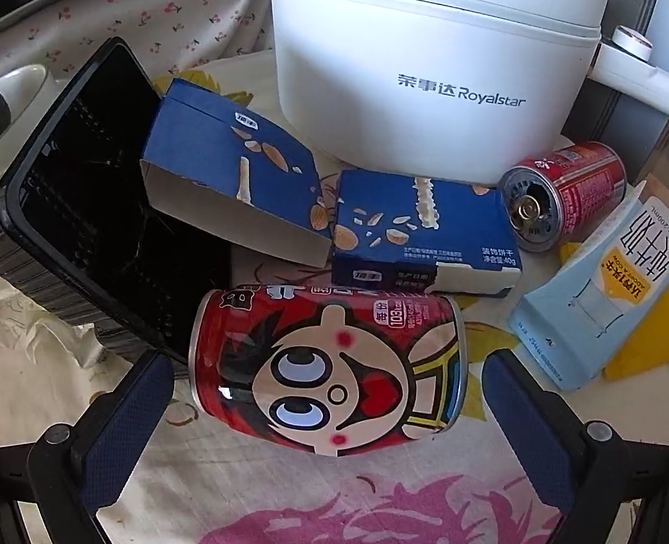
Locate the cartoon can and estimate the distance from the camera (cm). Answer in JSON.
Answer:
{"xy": [327, 372], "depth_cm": 10.8}

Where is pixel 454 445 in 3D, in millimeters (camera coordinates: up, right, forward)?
(-71, 49, 136)

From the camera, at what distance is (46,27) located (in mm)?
200

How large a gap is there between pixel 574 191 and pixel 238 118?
0.570 ft

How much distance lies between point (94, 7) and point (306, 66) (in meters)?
0.231

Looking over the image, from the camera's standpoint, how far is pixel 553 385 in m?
0.150

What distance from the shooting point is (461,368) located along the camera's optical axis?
4.29 inches

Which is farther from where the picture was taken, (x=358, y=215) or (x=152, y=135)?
(x=358, y=215)

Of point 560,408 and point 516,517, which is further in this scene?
point 516,517

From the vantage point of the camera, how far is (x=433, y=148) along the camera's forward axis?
18.4 cm

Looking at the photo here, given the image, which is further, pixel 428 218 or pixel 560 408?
pixel 428 218

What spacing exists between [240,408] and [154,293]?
0.151ft

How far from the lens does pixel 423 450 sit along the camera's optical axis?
0.135 m

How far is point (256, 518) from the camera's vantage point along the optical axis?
0.118m

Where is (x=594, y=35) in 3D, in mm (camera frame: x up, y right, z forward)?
(127, 146, 139)

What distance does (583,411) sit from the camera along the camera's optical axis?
0.462ft

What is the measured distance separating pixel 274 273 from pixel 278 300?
62mm

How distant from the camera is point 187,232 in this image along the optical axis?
0.465 ft

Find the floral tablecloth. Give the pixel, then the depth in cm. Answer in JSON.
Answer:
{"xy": [281, 536], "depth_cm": 11.4}

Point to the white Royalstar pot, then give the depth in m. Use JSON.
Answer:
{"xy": [434, 36], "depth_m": 0.137}
